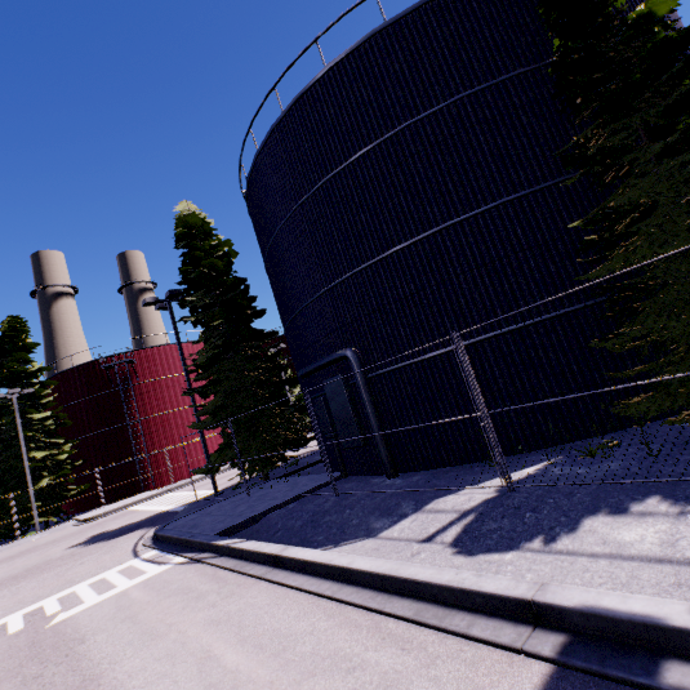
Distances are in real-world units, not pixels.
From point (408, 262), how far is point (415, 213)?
134 centimetres

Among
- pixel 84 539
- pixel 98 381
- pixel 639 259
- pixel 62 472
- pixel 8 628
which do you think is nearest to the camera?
pixel 639 259

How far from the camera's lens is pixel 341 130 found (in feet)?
40.4

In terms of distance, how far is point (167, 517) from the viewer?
59.4 feet

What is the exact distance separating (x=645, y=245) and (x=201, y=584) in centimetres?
1082

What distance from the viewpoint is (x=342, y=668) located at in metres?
4.40

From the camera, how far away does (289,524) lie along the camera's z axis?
10710mm

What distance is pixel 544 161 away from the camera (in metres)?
10.4

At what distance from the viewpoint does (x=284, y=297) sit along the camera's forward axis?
52.3 ft

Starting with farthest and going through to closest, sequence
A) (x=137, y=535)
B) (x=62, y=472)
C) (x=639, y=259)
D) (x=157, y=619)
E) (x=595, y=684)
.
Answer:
(x=62, y=472) → (x=137, y=535) → (x=639, y=259) → (x=157, y=619) → (x=595, y=684)

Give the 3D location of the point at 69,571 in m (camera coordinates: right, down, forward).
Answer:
(-8.92, 7.30, 13.09)

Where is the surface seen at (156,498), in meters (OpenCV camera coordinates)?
(-12.95, 10.47, 27.95)

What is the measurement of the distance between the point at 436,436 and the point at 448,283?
413 centimetres

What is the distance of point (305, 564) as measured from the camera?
7.10 metres

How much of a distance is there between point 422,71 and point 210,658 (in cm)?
1352

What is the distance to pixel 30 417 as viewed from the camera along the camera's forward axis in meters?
31.1

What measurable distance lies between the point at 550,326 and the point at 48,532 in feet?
107

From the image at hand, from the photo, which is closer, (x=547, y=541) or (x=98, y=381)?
(x=547, y=541)

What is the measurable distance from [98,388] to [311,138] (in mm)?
31791

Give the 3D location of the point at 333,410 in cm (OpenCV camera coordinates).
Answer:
(-41, 215, 1369)

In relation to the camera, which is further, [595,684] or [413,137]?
[413,137]

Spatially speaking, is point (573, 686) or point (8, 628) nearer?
point (573, 686)

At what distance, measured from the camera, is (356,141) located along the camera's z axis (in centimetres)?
1202
